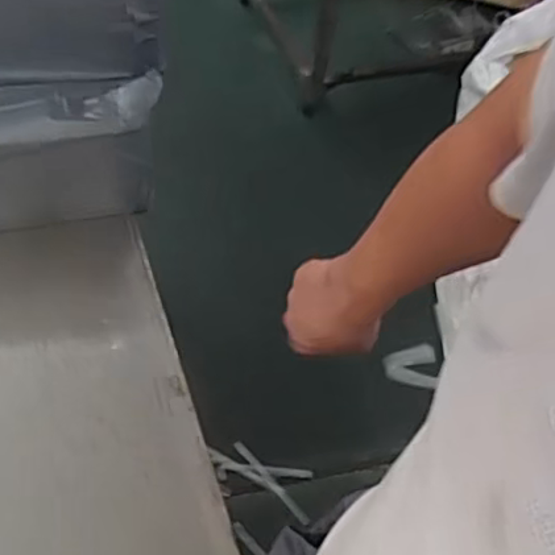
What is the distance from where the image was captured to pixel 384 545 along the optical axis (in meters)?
0.355

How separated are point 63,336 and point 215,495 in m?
0.233

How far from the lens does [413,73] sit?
2.559 meters

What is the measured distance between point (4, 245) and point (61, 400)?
0.226m

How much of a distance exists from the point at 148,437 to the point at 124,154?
0.318 m

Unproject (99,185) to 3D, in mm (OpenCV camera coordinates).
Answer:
(-205, -105, 841)

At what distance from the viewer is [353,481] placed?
5.259ft

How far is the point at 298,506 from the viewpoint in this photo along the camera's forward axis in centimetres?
152.0

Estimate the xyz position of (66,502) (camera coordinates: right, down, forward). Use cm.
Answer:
(-19.1, 20.5, 64.7)

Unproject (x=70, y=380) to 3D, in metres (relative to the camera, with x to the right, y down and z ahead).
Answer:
(-0.208, 0.103, 0.721)

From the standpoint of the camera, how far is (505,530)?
27.5 cm

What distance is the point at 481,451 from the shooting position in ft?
0.954

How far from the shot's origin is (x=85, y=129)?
0.777 metres

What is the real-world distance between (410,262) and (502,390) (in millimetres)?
349

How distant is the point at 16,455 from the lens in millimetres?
663

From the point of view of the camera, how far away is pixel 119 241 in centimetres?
86.4
